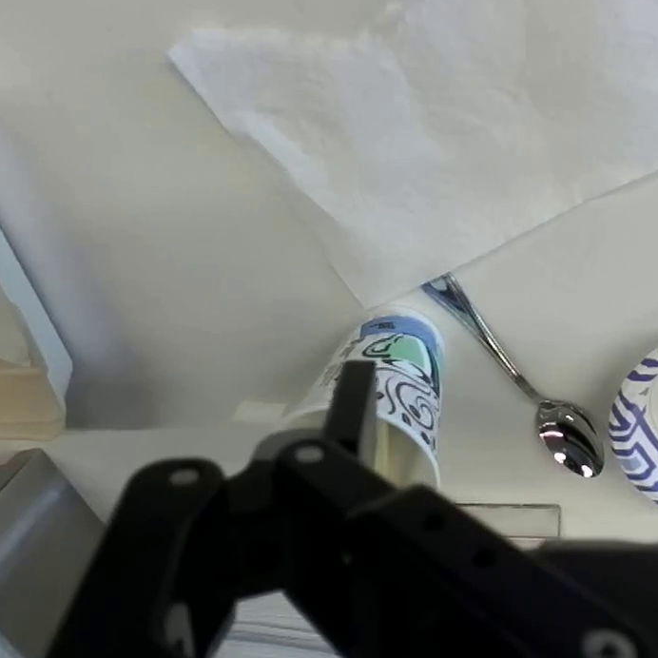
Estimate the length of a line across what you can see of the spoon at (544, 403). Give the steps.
Actual span: about 16.1 cm
Endpoints: (445, 275), (599, 474)
Span in the image = sqrt((599 - 445)^2 + (474 - 275)^2) = 252 px
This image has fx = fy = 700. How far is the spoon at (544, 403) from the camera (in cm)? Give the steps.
Depth = focal length * actual span / span in the image = 700 * 16.1 / 252 = 44.7 cm
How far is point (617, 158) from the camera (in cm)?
35.3
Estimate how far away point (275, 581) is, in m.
0.117
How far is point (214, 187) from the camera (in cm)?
40.1
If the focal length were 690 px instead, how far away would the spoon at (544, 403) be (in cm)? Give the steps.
Depth = focal length * actual span / span in the image = 690 * 16.1 / 252 = 44.1 cm
